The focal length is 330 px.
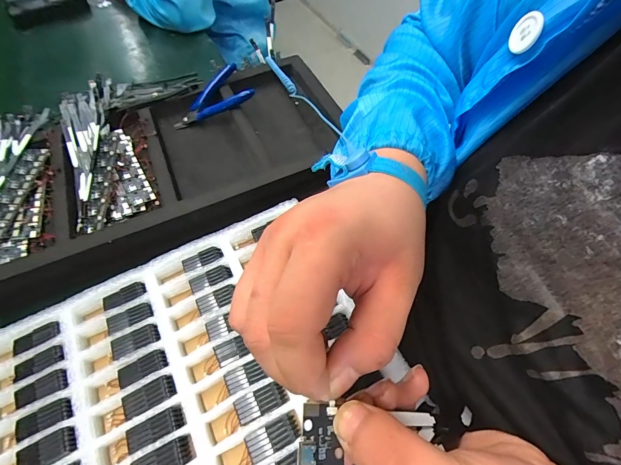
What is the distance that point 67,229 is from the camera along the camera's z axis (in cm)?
36.9

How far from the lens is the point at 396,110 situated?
23.1 cm

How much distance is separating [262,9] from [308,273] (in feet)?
3.163

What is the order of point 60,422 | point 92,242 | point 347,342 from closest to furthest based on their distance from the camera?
point 347,342 < point 60,422 < point 92,242

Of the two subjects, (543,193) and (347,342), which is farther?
(543,193)

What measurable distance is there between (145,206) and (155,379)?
196 mm

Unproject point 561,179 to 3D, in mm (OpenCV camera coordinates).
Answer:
(136, -29, 179)

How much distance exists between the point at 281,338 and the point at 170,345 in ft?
0.697

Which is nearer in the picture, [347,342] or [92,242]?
[347,342]

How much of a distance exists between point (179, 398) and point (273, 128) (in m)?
0.342

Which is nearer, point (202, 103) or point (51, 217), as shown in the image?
point (51, 217)

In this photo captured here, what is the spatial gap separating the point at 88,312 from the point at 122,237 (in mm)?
82

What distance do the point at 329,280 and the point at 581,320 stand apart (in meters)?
0.157

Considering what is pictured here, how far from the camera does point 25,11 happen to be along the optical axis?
685 millimetres

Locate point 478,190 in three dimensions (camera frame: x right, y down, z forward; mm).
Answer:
(111, -28, 216)

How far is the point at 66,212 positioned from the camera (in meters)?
0.381

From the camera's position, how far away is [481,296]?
227mm

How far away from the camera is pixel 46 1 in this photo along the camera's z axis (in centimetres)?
68.6

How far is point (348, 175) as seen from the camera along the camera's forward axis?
8.09 inches

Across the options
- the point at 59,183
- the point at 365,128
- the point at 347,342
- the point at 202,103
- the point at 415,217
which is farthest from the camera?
the point at 202,103

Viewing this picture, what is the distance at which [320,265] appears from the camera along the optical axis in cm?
12.9

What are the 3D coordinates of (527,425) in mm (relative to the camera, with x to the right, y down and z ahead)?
(137, 122, 208)

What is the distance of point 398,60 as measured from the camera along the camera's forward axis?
286 millimetres
